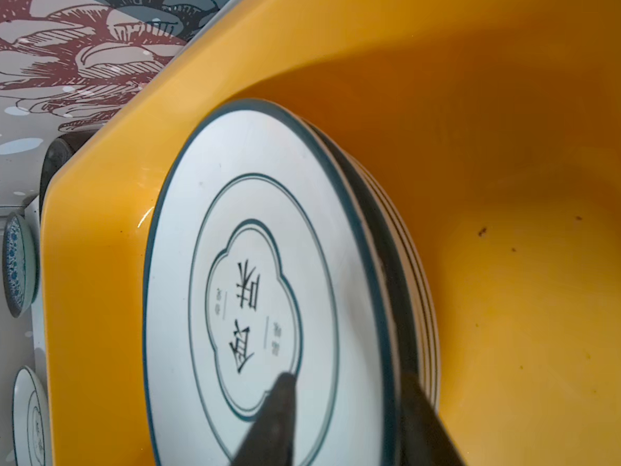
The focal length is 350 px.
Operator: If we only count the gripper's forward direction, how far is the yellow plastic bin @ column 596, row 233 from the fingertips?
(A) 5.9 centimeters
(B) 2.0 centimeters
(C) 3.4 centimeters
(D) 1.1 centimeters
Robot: (C) 3.4 centimeters
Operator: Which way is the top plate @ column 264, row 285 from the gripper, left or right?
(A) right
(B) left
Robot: (B) left
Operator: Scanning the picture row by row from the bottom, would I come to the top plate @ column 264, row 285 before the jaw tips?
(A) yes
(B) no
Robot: (B) no
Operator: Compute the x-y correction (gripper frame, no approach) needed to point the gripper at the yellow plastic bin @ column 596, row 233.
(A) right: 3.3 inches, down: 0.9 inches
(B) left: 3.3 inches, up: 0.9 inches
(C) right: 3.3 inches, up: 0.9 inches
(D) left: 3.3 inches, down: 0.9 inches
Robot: (C) right: 3.3 inches, up: 0.9 inches
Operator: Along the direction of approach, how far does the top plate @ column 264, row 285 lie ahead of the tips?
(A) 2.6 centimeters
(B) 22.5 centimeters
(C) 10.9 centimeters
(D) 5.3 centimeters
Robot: (D) 5.3 centimeters
